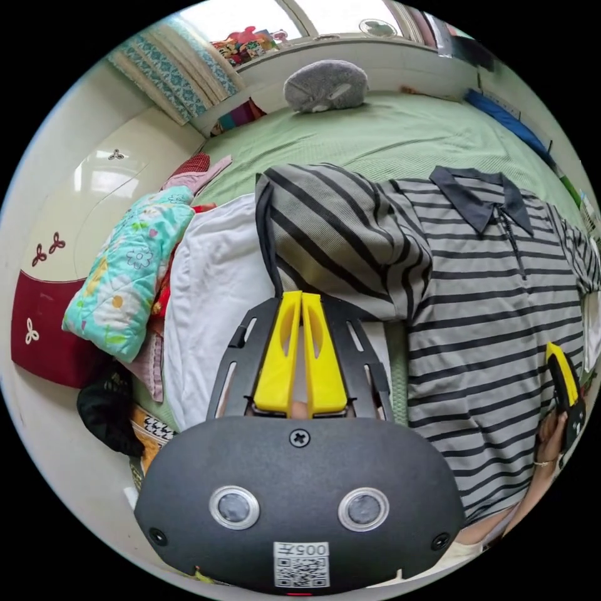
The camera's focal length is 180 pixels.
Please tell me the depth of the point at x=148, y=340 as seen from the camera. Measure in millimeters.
319
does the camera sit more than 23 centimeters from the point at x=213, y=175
yes
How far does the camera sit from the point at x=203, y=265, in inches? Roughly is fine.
7
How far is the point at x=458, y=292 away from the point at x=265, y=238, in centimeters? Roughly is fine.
26
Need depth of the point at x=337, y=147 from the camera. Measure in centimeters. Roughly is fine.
36
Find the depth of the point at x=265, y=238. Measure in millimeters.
148
